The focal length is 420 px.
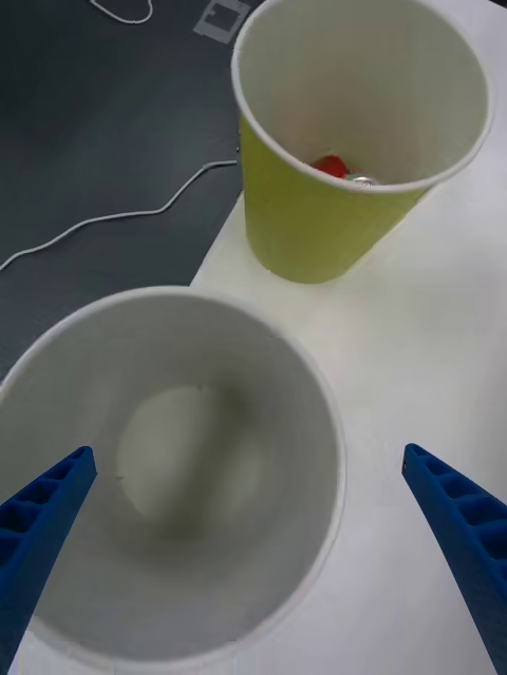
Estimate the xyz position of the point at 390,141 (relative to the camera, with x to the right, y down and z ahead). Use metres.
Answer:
(0.151, -0.217, 0.450)

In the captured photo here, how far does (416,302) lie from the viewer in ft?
1.738

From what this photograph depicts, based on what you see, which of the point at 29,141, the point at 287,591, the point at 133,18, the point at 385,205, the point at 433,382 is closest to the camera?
the point at 287,591

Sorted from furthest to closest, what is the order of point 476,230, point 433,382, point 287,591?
1. point 476,230
2. point 433,382
3. point 287,591

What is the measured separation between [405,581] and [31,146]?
1.693 meters

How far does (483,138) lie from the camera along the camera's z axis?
300 millimetres

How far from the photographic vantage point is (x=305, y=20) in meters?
0.366

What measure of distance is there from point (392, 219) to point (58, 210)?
1345mm

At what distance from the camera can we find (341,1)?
0.359 m

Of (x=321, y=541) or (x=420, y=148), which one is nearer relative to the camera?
(x=321, y=541)

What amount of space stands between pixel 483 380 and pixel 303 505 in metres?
0.336

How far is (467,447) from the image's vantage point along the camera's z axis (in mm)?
484

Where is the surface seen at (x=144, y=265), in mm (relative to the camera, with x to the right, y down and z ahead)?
(-351, -244, 1353)

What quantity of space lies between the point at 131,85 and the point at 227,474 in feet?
5.331

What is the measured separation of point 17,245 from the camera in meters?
1.361

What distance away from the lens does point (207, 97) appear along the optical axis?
1.547 metres

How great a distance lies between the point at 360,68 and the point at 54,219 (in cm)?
125.1

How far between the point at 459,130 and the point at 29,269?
1.355m

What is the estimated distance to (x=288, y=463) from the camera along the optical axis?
14.10 inches

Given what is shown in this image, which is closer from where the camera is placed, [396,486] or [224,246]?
[396,486]

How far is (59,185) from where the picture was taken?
1.424m

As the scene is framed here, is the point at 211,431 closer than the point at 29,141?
Yes

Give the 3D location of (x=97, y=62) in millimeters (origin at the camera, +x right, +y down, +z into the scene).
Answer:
(-590, -1063, 1574)
